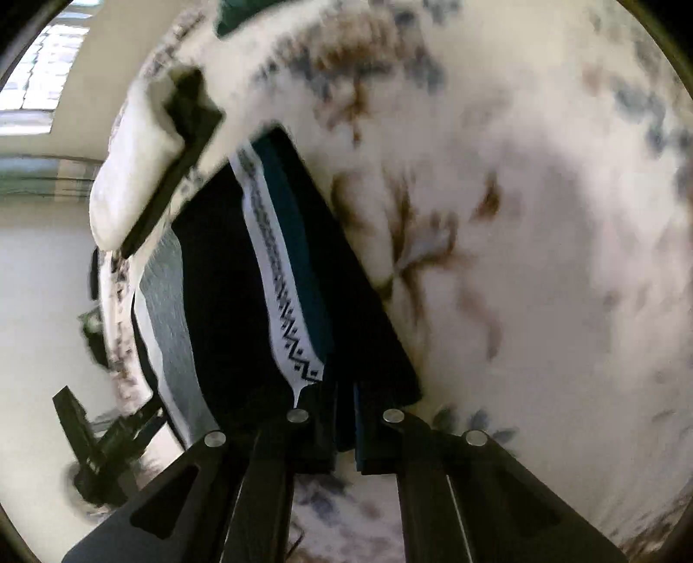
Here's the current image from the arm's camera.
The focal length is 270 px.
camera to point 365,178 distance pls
14.8 cm

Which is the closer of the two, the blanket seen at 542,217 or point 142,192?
The blanket seen at 542,217

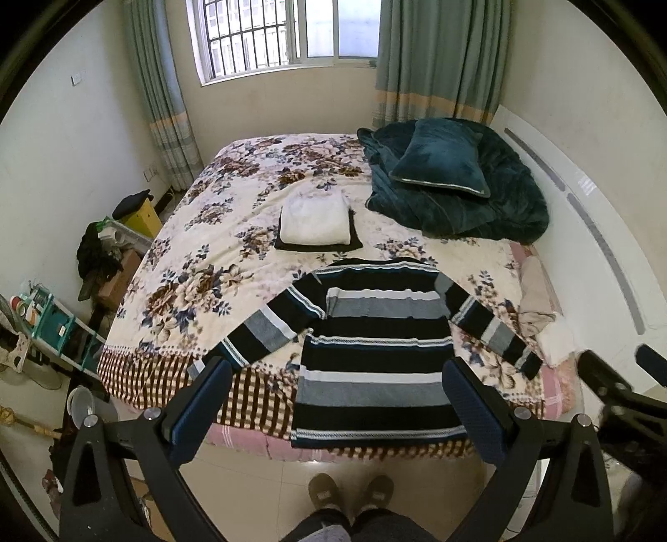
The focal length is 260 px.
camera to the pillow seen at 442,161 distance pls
85.8 cm

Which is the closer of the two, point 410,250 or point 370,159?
Point 410,250

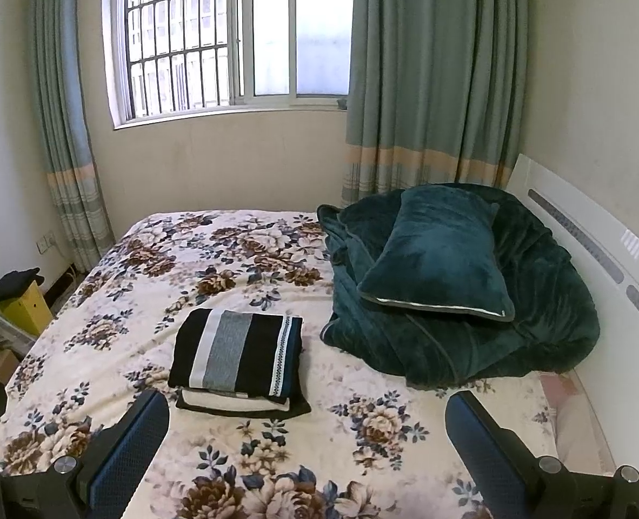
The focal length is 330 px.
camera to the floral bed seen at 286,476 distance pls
57.7 cm

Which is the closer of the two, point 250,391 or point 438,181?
Point 250,391

